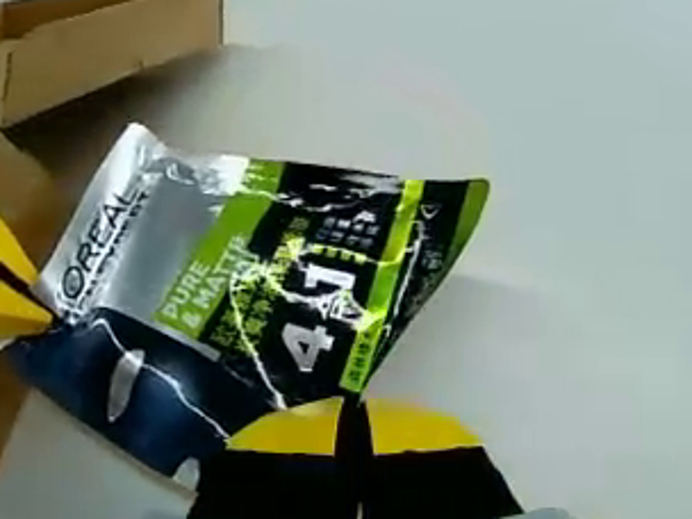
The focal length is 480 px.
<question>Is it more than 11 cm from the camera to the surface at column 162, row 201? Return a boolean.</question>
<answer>true</answer>
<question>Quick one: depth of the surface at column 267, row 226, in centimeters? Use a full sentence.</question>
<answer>The z-distance from the camera to the surface at column 267, row 226 is 16.4 cm.</answer>
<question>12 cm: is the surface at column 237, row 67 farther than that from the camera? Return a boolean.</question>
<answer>true</answer>
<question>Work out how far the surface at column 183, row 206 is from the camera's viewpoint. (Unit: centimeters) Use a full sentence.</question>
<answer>The surface at column 183, row 206 has a depth from the camera of 17.4 cm.</answer>
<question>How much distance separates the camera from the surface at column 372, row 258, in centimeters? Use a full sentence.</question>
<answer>The estimated depth of the surface at column 372, row 258 from the camera is 14.9 cm.</answer>
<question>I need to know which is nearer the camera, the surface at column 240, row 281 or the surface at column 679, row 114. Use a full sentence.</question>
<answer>Weighing the surface at column 240, row 281 against the surface at column 679, row 114 for camera distance, the nearer is the surface at column 240, row 281.</answer>
